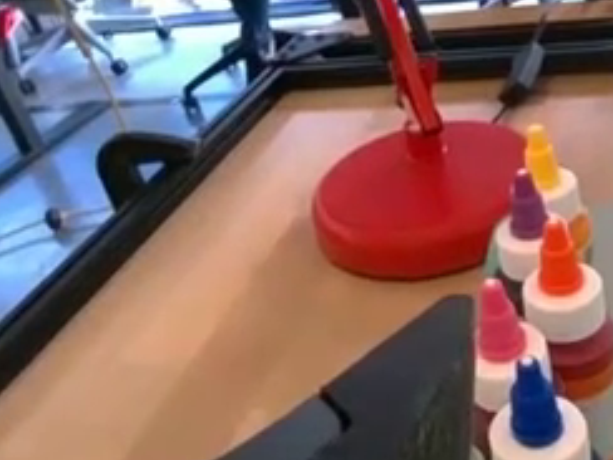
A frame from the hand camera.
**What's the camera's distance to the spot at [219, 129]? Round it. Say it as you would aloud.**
sixty-six centimetres

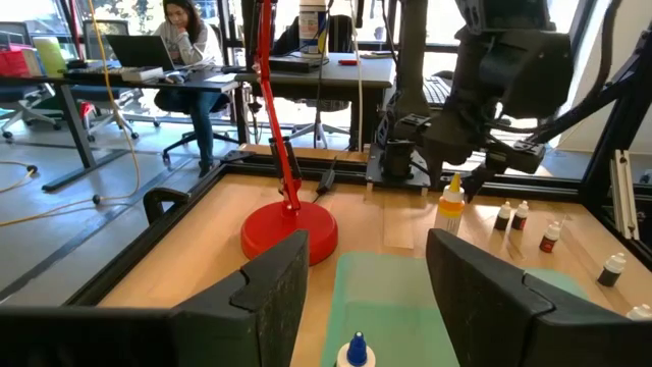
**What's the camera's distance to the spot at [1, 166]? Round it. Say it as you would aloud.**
two hundred sixty-two centimetres

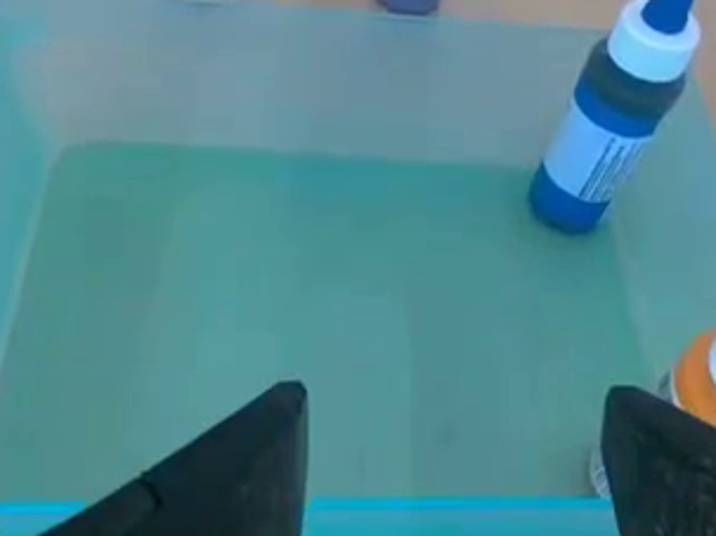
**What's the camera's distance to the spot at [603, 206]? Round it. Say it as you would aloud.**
thirty-one centimetres

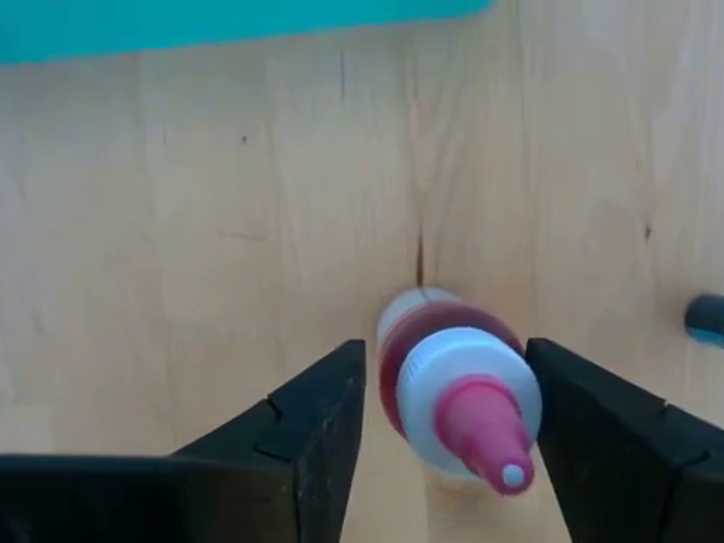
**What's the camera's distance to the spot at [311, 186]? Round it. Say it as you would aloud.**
eighteen centimetres

